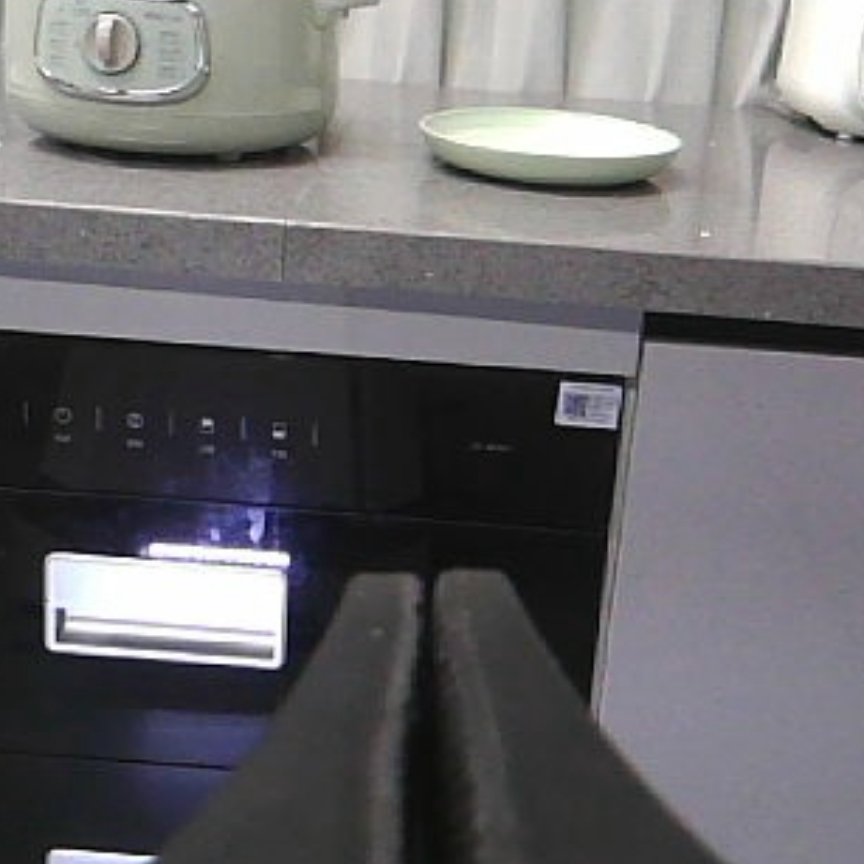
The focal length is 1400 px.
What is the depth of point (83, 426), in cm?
92.8
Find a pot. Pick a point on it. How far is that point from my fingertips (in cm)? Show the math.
Where the fingertips would meet: pixel (433, 678), depth ≈ 12.0 cm
Pot: pixel (167, 60), depth ≈ 94.8 cm
Ahead = object depth - fingertip depth = 94.8 - 12.0 = 82.8 cm
Right of the fingertips ≈ -17.9 cm
Down from the fingertips ≈ -21.2 cm
Straight-line distance = √(ahead² + right² + down²) = √(82.8² + (-17.9)² + (-21.2)²) = 87.3 cm
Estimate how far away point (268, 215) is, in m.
0.879
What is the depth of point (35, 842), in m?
1.038
